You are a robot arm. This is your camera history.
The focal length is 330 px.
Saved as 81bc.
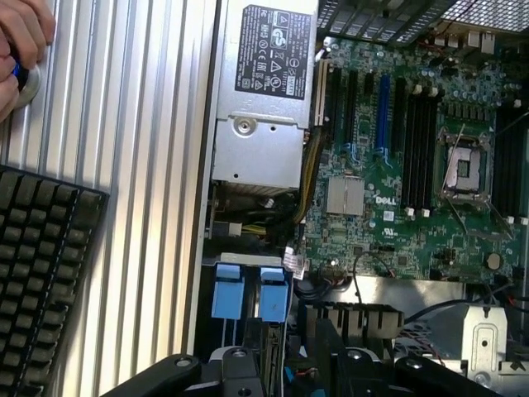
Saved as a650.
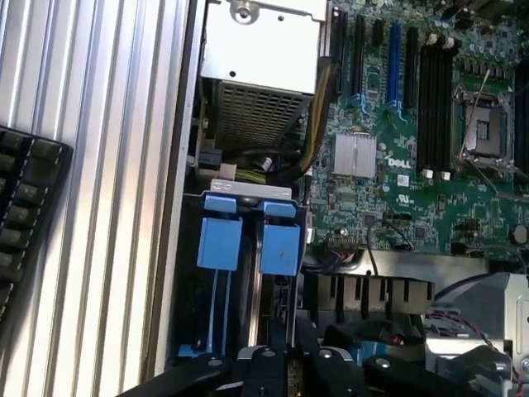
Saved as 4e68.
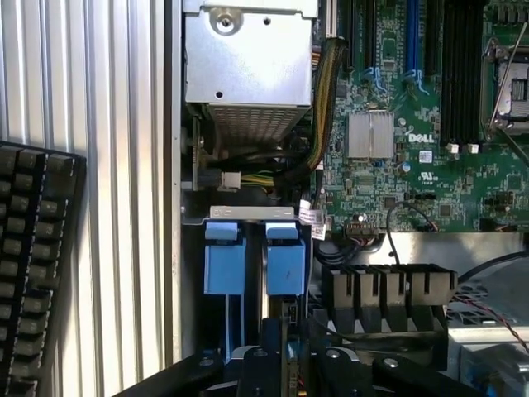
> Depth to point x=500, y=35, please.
31.5 cm
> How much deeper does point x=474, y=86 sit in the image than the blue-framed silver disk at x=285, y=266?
14.0 cm
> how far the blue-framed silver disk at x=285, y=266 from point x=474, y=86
28.1 cm
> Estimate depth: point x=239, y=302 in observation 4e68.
20.6 cm
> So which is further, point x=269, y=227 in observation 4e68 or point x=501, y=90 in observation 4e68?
point x=501, y=90 in observation 4e68
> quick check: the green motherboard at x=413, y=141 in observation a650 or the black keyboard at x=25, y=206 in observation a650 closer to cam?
the black keyboard
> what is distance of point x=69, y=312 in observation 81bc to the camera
34.6 cm
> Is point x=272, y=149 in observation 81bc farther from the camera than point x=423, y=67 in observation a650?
no
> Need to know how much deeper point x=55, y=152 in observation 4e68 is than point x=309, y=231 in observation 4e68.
11.6 cm
